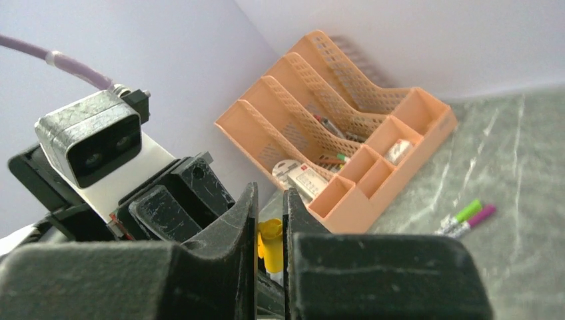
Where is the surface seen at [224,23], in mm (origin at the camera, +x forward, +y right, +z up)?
(791, -173, 371)

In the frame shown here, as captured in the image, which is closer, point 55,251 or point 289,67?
point 55,251

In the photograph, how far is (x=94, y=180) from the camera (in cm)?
16.4

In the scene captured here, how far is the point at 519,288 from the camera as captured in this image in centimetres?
32.2

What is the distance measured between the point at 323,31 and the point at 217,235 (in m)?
0.680

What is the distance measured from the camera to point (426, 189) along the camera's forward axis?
502 mm

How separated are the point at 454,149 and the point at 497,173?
0.315 ft

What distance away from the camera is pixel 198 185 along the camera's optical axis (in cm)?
18.5

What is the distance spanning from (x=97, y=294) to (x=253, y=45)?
0.877 metres

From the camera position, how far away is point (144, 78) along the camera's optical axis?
689mm

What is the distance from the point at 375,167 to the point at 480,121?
211mm

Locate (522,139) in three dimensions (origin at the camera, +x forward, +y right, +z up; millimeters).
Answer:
(447, 368, 30)

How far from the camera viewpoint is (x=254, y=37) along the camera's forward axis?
83.8 cm

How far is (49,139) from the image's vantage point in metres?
0.138

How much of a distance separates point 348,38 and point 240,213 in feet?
2.222

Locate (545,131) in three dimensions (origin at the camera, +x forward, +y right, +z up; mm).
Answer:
(433, 390, 42)

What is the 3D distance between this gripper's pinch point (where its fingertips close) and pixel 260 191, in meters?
0.703

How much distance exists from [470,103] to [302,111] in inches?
13.81

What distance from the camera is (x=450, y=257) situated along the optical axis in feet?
0.108

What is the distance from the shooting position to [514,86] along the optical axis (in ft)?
1.753

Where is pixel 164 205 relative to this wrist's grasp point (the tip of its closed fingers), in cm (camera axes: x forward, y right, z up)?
(1.9, -6.6, -0.8)

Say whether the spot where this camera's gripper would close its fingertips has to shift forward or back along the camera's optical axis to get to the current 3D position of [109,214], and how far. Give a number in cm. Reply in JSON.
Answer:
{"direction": "forward", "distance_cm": 1.9}

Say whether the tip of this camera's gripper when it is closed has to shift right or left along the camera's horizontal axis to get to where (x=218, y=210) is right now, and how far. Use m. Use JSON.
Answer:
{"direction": "left", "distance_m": 0.039}

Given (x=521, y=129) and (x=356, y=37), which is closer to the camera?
(x=521, y=129)

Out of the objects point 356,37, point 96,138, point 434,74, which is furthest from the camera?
point 356,37

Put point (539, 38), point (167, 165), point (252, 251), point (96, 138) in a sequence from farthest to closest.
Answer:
point (539, 38), point (167, 165), point (96, 138), point (252, 251)
